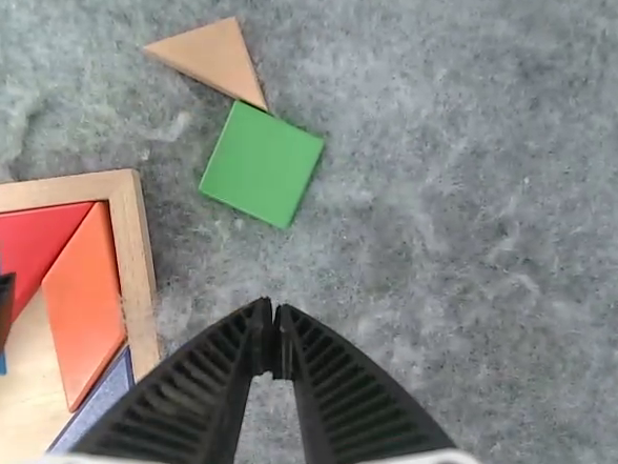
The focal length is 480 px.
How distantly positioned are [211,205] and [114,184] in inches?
1.38

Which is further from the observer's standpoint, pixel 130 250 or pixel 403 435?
pixel 130 250

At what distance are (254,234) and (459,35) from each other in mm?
108

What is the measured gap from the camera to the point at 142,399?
0.090m

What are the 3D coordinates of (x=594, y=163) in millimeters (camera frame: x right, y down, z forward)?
(108, -26, 186)

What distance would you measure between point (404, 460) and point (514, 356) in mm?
127

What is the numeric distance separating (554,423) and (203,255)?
5.89 inches

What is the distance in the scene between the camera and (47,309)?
6.61 inches

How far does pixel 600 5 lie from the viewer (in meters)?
0.185

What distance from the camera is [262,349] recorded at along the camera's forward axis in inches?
4.55

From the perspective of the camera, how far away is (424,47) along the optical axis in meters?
0.182

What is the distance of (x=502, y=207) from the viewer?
0.184 meters

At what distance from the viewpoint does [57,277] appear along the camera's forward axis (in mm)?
167

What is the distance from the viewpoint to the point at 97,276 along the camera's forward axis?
16.8 cm

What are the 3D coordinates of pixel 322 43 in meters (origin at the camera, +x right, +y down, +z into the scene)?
(0.005, -0.071, 0.181)

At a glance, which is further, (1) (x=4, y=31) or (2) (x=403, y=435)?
(1) (x=4, y=31)

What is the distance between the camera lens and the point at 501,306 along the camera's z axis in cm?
18.5

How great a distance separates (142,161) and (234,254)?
0.049m

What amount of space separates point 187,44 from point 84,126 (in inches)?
1.95

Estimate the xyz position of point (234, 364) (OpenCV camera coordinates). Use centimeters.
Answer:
(-1.6, 2.9, 10.3)

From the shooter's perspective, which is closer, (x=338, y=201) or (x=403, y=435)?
(x=403, y=435)
